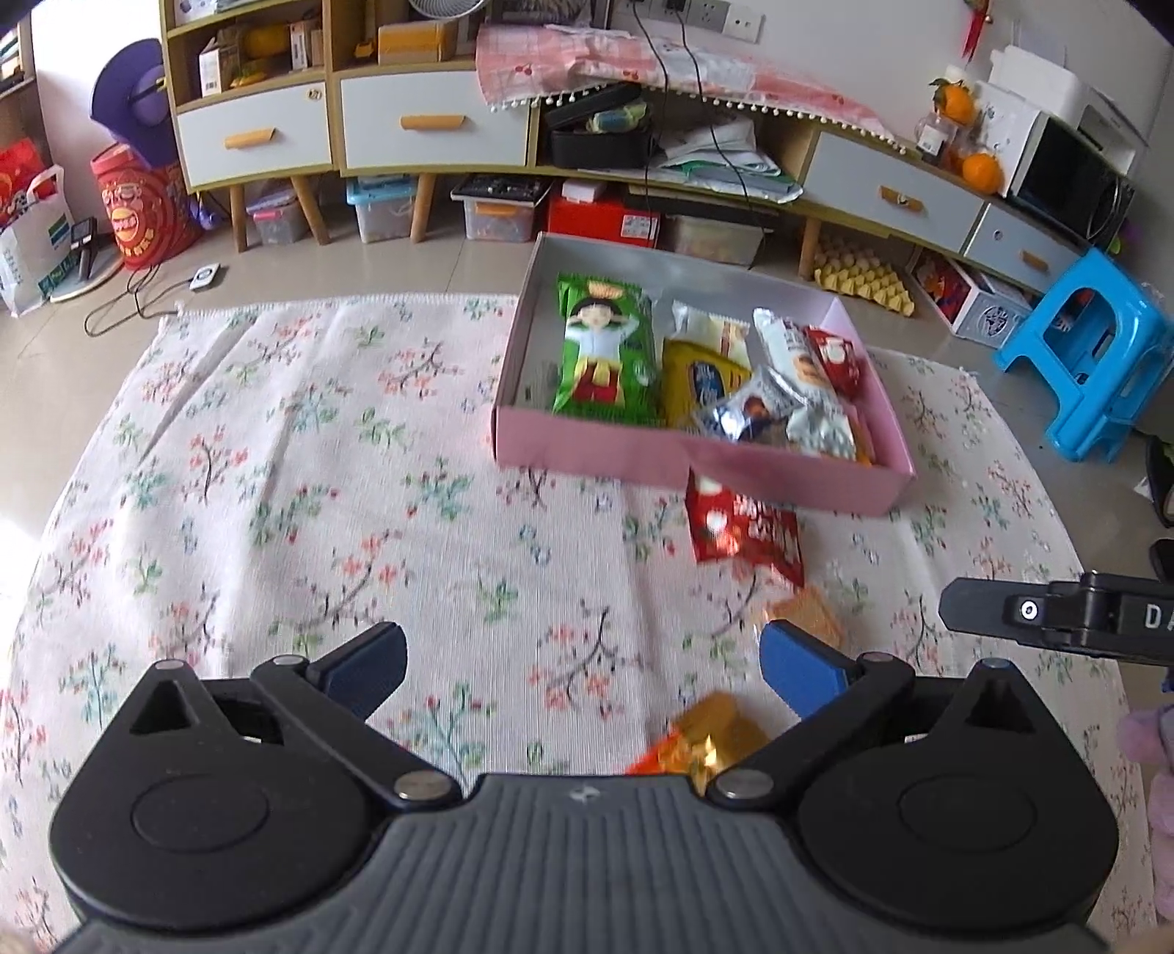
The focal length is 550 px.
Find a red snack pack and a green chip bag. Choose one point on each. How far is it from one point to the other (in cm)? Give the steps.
Red snack pack: at (727, 525), depth ≈ 26.9 cm
Green chip bag: at (609, 359), depth ≈ 26.7 cm
Gap in the image plane ≈ 10.2 cm
Depth gap = 26.9 − 26.7 = 0.2 cm
Total distance = √(gap in the image plane² + depth gap²) = √(10.2² + 0.2²) = 10.2 cm
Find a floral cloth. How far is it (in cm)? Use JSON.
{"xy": [287, 478], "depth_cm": 27.8}
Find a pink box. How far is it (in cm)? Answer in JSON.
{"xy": [532, 435], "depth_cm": 28.0}
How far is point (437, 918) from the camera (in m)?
0.038
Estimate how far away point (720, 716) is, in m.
0.218
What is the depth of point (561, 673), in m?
0.237
